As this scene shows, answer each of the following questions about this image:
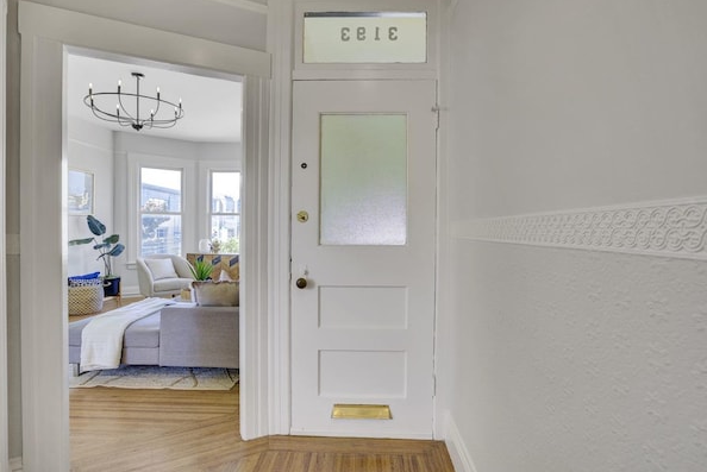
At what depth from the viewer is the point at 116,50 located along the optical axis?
5.80ft

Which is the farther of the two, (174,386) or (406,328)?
(174,386)

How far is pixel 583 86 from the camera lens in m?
0.79

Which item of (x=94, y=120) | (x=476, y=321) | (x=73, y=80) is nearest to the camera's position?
(x=476, y=321)

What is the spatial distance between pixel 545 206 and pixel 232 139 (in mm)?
6295

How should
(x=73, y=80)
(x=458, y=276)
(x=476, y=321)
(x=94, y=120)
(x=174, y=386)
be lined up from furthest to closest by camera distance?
(x=94, y=120) → (x=73, y=80) → (x=174, y=386) → (x=458, y=276) → (x=476, y=321)

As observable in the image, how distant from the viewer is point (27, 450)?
1593 millimetres

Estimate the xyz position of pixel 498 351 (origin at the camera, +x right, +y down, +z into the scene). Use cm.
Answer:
(50, 40, 127)

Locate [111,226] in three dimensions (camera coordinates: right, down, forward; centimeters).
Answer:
(-395, -15, 608)

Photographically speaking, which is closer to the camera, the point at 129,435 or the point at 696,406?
the point at 696,406

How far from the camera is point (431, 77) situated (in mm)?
2018

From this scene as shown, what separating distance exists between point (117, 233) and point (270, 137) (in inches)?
211

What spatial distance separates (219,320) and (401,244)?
60.5 inches

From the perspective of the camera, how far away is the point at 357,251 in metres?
2.03

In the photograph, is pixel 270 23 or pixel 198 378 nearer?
pixel 270 23

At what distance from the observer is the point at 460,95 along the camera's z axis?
1810 mm

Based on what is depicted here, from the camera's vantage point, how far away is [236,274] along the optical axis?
5.20 metres

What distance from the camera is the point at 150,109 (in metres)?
5.05

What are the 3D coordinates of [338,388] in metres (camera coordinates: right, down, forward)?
(-0.08, 0.84, 2.04)

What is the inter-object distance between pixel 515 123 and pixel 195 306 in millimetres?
2521

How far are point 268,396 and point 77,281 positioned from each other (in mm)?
4402

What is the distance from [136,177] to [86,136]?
2.96ft

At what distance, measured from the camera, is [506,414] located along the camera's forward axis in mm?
1184
